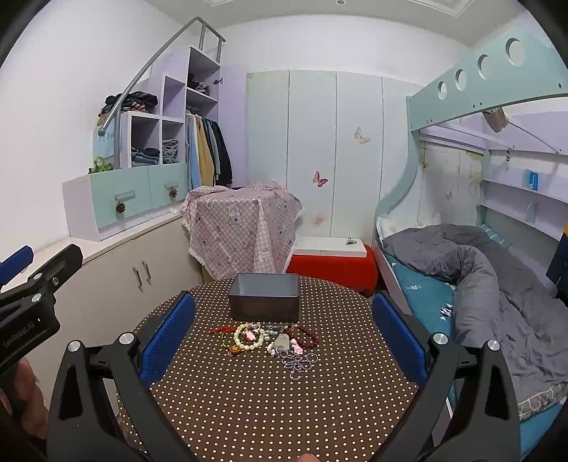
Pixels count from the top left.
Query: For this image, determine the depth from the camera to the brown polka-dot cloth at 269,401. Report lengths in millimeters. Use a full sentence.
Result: The camera sees the brown polka-dot cloth at 269,401 at a depth of 246 millimeters.
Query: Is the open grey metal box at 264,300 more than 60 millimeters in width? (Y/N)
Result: Y
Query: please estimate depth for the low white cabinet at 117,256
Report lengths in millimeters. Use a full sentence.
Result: The depth of the low white cabinet at 117,256 is 700 millimeters.
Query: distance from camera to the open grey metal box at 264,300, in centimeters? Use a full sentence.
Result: The distance between the lens and the open grey metal box at 264,300 is 41.0 centimeters.
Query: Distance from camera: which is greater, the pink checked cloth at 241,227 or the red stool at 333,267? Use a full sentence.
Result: Of the pink checked cloth at 241,227 and the red stool at 333,267, the one with the larger depth is the red stool.
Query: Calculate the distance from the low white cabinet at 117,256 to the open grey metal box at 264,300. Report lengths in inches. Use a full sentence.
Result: In the real scene, the low white cabinet at 117,256 and the open grey metal box at 264,300 are separated by 27.4 inches, point to point.
